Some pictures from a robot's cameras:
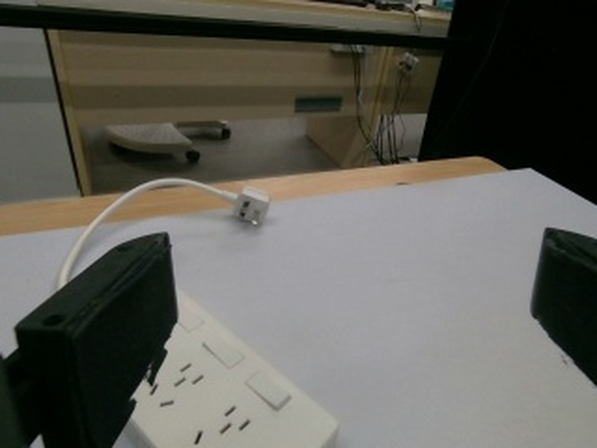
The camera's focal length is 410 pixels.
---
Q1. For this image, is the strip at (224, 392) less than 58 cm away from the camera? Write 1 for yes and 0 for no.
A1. 1

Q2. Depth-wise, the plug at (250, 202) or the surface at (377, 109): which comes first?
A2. The plug at (250, 202) is nearer the lens.

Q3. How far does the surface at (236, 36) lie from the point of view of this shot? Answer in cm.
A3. I'd say 106.6 cm.

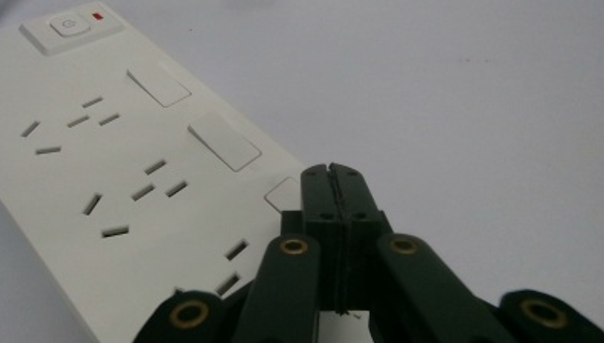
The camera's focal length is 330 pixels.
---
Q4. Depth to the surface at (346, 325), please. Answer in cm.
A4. Close to 8.7 cm.

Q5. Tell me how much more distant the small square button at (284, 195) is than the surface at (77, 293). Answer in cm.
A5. About 2.9 cm further away.

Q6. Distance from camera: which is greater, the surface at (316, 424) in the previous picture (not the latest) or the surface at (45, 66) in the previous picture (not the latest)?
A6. The surface at (45, 66) in the previous picture (not the latest) is deeper.

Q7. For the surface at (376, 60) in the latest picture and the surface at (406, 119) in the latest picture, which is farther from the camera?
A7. the surface at (376, 60) in the latest picture

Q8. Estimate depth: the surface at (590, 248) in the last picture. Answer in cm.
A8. It's 15.4 cm away.

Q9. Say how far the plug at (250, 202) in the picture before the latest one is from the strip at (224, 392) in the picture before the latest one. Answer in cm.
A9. Straight line: 22.6 cm.

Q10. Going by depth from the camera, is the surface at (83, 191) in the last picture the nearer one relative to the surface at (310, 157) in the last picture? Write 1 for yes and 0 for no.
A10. 1

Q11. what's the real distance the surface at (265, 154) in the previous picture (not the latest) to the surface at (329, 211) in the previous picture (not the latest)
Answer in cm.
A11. Best guess: 160.2 cm.

